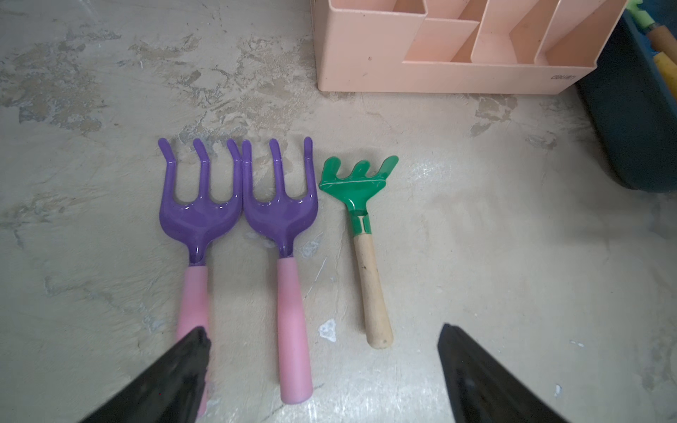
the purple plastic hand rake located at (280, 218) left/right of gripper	left
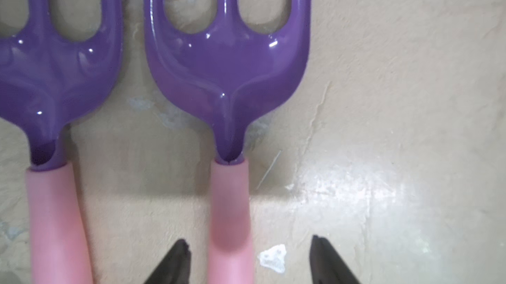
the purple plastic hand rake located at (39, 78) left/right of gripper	left
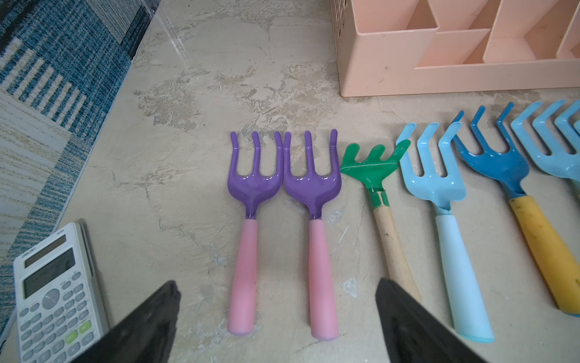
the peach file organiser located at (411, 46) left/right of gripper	right
